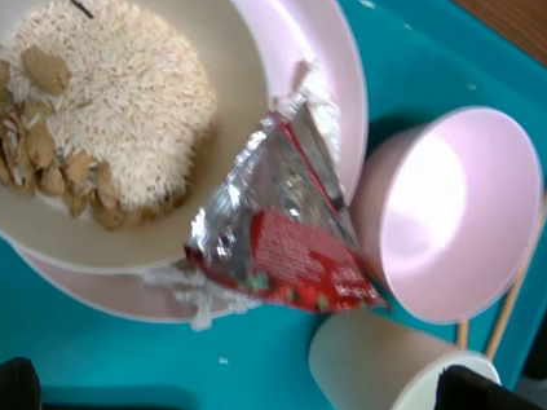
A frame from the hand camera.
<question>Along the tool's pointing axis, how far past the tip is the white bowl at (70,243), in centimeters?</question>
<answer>approximately 7.6 cm</answer>
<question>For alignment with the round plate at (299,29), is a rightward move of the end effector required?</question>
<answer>yes</answer>
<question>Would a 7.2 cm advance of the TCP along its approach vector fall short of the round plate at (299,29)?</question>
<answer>yes</answer>
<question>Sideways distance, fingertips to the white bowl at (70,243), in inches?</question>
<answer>left by 2.6 in</answer>
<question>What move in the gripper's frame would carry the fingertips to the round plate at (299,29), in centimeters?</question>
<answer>right by 3.0 cm, up by 7.1 cm and forward by 15.5 cm</answer>
